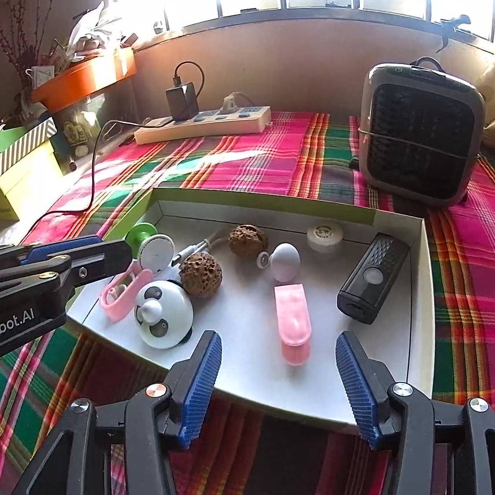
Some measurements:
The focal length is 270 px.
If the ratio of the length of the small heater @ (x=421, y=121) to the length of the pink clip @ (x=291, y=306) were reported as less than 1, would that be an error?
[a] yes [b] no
a
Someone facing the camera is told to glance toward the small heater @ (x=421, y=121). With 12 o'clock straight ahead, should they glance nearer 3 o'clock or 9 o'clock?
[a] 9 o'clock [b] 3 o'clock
a
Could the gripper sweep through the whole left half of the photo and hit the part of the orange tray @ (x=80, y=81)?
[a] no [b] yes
b
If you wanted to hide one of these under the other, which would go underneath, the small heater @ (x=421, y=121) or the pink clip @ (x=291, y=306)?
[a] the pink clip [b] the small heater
a
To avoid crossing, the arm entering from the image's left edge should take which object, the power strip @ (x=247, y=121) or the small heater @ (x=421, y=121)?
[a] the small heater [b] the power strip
b
